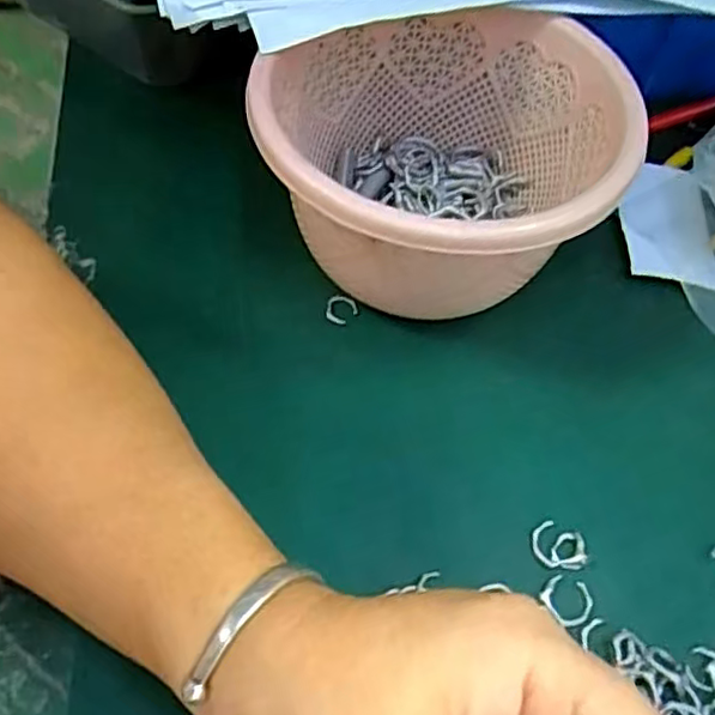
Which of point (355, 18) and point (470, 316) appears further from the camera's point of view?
point (470, 316)

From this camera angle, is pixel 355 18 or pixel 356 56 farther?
pixel 356 56

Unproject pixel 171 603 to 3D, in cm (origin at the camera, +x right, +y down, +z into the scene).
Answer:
(-4.7, 6.3, 18.7)

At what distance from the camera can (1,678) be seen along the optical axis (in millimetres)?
238

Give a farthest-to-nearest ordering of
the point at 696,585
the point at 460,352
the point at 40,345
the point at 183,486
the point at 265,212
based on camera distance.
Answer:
the point at 265,212 > the point at 460,352 > the point at 696,585 > the point at 40,345 > the point at 183,486

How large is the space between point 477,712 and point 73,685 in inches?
5.77

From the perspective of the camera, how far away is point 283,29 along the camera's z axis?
10.94 inches

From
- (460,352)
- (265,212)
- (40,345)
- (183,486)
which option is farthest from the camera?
(265,212)

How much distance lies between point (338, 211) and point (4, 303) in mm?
112

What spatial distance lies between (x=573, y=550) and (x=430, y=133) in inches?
8.31

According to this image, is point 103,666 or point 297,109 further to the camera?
point 297,109

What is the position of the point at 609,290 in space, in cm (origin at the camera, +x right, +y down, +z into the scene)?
(11.6, -3.1, 33.7)

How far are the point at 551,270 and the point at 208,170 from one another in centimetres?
18.1

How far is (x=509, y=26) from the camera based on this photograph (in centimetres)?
31.7

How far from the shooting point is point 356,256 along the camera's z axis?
288mm

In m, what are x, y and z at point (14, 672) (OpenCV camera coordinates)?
(-0.112, 0.103, 0.240)

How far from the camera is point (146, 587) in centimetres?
19.1

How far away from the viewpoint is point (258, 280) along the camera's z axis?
336 mm

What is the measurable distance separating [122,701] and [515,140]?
0.28 metres

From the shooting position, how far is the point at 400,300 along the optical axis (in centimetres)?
31.4

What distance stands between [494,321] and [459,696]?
0.624 feet

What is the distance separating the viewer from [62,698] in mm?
236

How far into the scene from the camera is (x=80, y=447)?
213 mm
